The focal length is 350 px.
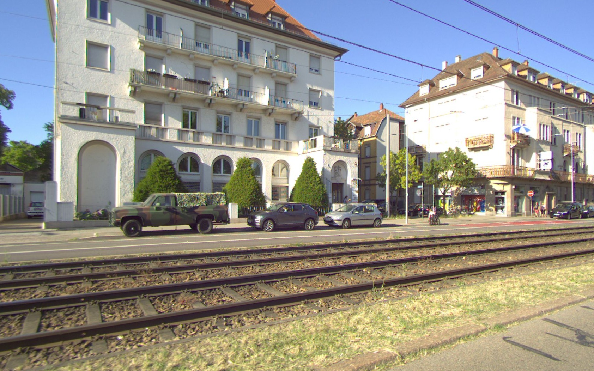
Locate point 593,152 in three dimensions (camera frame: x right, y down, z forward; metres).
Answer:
(44.57, -4.80, 53.08)

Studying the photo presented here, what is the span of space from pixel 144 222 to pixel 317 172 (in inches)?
649

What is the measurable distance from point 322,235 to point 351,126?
4975 centimetres

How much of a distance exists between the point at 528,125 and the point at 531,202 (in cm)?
914

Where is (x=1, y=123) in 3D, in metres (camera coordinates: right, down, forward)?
(-45.32, -9.07, 52.75)

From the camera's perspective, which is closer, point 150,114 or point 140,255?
point 140,255

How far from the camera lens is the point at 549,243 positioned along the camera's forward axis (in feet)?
41.2

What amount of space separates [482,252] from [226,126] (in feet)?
77.3

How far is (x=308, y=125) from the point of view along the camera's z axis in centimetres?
3385

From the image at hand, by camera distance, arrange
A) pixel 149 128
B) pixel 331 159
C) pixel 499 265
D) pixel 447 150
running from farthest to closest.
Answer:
pixel 447 150, pixel 331 159, pixel 149 128, pixel 499 265

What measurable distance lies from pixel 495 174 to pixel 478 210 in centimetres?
477

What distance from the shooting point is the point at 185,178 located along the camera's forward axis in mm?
27321

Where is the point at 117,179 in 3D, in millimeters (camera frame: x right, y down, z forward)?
(-10985, -361, 21072)

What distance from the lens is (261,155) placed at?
3065 centimetres

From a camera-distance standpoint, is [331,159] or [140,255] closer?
[140,255]

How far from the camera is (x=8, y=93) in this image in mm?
52847

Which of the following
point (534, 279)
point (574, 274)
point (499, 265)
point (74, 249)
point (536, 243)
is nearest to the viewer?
point (534, 279)

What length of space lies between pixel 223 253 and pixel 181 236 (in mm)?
6117

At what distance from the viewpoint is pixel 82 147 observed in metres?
20.4

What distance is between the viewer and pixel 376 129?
58.5 meters

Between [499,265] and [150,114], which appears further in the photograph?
[150,114]

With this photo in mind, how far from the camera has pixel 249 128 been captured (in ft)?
115

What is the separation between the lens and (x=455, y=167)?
37681 mm
